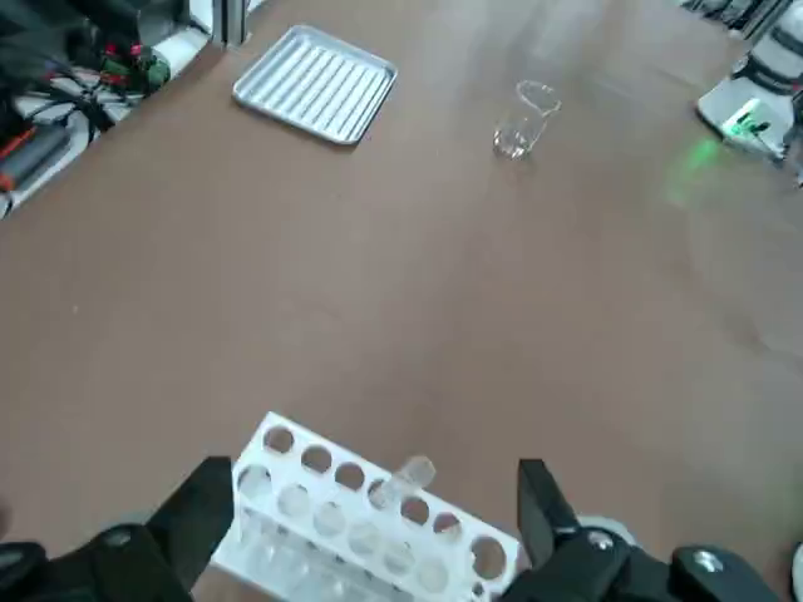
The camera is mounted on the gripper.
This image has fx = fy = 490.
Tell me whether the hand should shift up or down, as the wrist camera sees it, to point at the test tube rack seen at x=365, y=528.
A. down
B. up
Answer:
A
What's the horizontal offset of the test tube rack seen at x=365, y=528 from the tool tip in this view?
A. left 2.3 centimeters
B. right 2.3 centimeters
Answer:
A
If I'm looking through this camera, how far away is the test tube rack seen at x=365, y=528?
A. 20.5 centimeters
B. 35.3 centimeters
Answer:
B
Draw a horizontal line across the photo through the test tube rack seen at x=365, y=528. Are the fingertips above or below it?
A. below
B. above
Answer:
B
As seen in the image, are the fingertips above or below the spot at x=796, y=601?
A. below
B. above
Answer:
B
